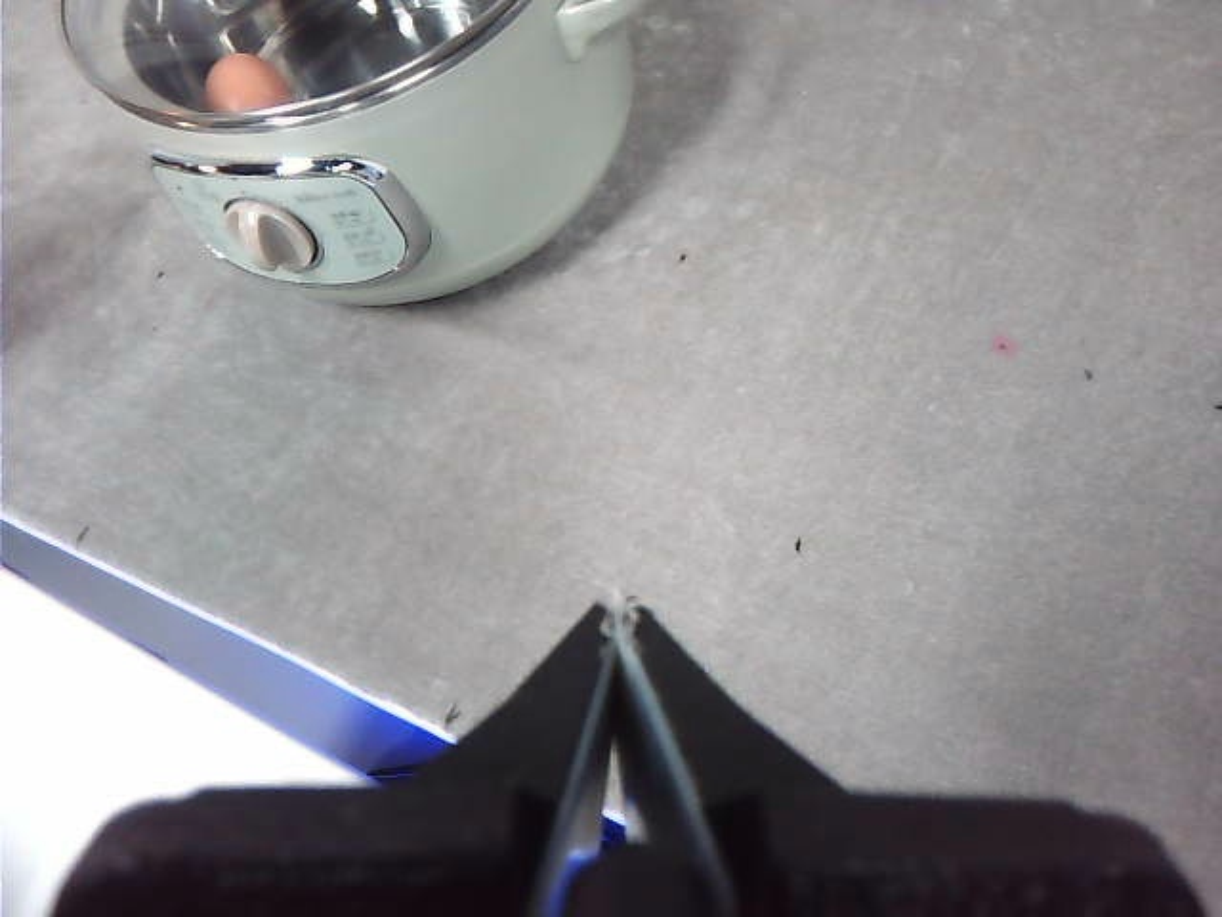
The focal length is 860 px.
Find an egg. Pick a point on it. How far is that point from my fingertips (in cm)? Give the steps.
Where the fingertips would meet: at (625, 621), depth ≈ 13.4 cm
Egg: at (243, 85), depth ≈ 41.5 cm
Ahead = object depth - fingertip depth = 41.5 - 13.4 = 28.1 cm
Right of the fingertips ≈ -18.3 cm
Down from the fingertips ≈ -20.4 cm
Total distance = √(ahead² + right² + down²) = √(28.1² + (-18.3)² + (-20.4)²) = 39.3 cm
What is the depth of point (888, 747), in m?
0.324
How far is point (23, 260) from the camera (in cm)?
50.5
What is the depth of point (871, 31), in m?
0.480
